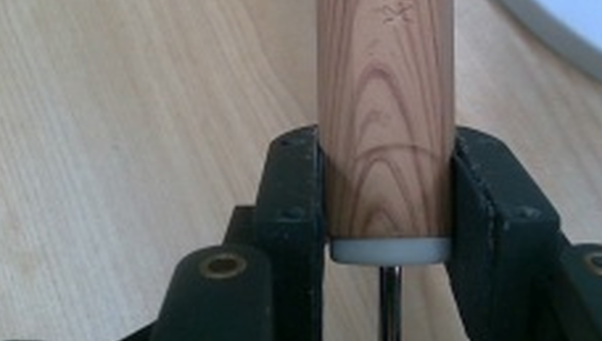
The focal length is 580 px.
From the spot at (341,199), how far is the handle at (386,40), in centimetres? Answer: around 2.7 centimeters
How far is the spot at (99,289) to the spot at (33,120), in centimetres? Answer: around 5.6 centimeters
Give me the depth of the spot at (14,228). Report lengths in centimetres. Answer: around 17.2 centimeters
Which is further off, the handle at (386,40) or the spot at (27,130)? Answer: the spot at (27,130)
